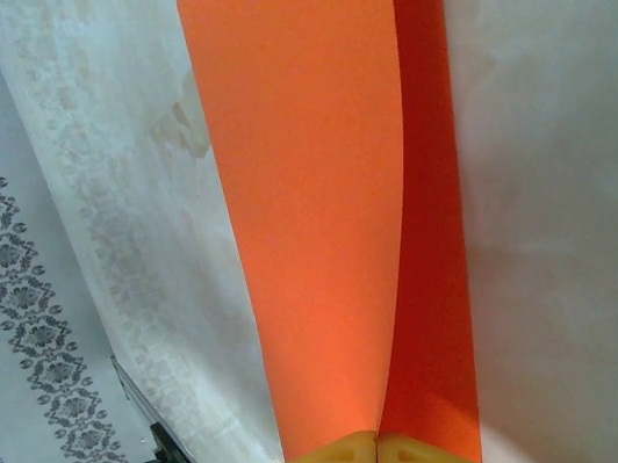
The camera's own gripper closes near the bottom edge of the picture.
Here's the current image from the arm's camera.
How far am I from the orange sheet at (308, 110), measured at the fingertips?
Distance is 7.6 cm.

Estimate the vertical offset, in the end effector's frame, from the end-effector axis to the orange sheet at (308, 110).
Move 6.3 cm up.

